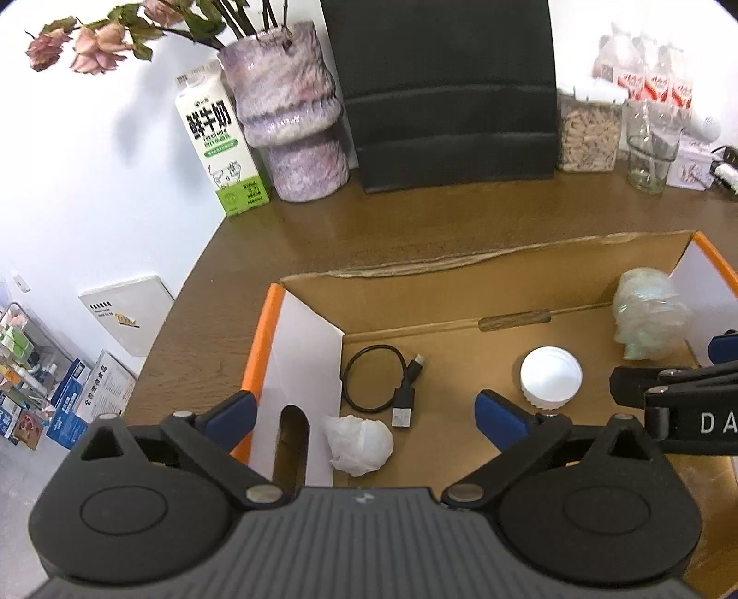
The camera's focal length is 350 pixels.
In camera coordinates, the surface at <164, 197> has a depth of 582 mm.
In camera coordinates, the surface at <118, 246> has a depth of 687 mm.
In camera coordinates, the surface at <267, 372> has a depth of 184 mm.
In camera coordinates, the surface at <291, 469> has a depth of 167 mm.
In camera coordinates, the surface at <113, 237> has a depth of 664 mm.
